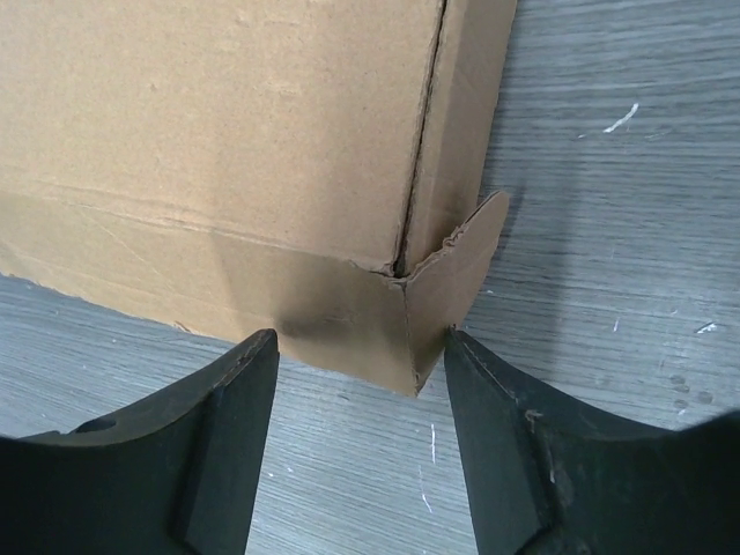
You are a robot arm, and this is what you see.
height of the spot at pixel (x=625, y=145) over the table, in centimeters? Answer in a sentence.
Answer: Relative to the table, the height of the spot at pixel (x=625, y=145) is 0.0 centimetres.
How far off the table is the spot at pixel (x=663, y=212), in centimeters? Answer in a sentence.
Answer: Measured up from the table, the spot at pixel (x=663, y=212) is at 0.0 centimetres.
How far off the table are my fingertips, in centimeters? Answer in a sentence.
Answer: The tool tip's height over the table is 3.8 centimetres.
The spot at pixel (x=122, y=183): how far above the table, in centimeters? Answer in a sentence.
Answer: Measured up from the table, the spot at pixel (x=122, y=183) is at 7.1 centimetres.
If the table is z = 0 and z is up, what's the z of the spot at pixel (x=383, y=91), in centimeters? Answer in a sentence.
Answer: Relative to the table, the height of the spot at pixel (x=383, y=91) is 6.8 centimetres.
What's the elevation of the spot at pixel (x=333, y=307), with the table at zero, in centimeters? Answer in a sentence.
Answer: Measured up from the table, the spot at pixel (x=333, y=307) is at 6.1 centimetres.
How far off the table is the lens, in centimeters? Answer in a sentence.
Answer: The camera is 17.2 centimetres above the table.
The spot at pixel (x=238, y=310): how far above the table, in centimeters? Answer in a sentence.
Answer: The spot at pixel (x=238, y=310) is 5.3 centimetres above the table.
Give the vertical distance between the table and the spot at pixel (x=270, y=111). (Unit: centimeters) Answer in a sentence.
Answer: The spot at pixel (x=270, y=111) is 6.7 centimetres above the table.
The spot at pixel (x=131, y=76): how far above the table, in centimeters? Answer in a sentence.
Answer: Relative to the table, the height of the spot at pixel (x=131, y=76) is 6.7 centimetres.
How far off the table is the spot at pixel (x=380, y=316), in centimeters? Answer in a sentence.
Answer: Measured up from the table, the spot at pixel (x=380, y=316) is at 6.2 centimetres.
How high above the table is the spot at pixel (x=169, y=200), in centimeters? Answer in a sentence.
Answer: Measured up from the table, the spot at pixel (x=169, y=200) is at 7.1 centimetres.
